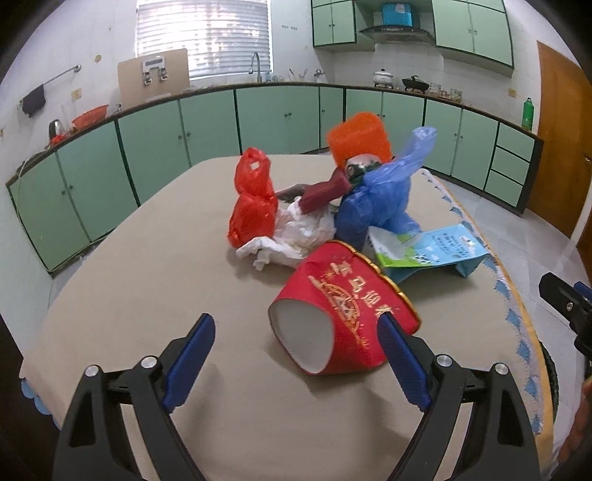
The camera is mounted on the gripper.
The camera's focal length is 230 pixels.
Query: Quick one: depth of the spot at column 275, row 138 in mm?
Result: 1746 millimetres
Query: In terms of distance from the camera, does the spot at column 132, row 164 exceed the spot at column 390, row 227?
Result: yes
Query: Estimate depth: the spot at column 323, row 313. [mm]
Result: 108 millimetres
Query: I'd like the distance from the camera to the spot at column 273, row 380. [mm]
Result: 123 millimetres
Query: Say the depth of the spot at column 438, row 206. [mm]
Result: 282 millimetres
